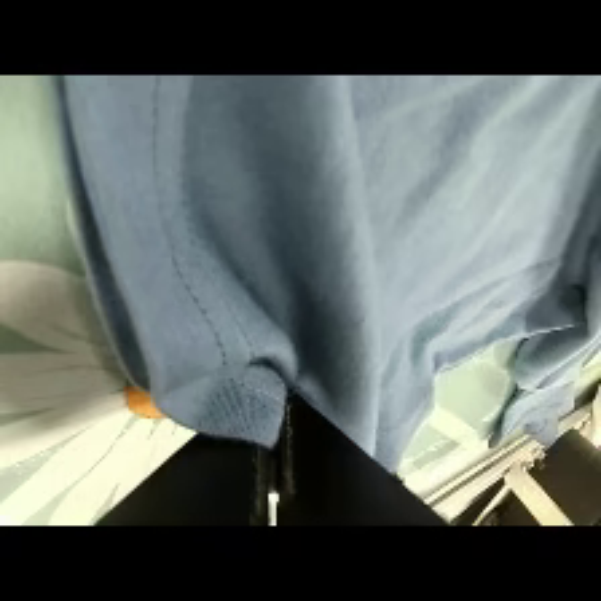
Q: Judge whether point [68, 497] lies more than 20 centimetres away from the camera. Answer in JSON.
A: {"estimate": false}
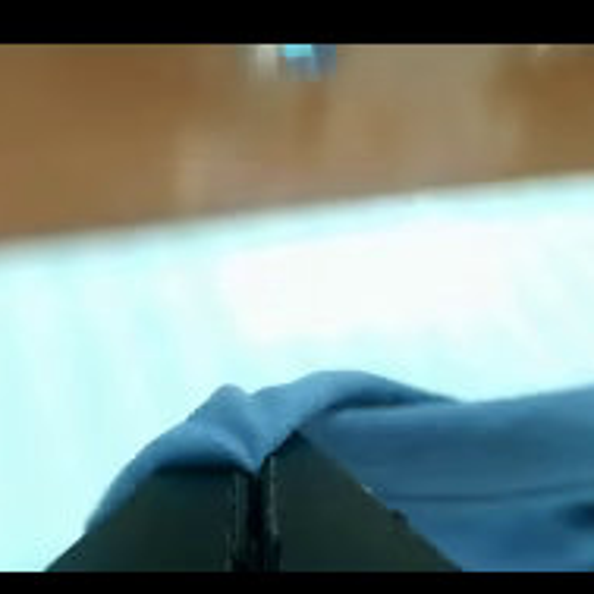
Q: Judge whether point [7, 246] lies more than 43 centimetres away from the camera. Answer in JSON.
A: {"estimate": true}
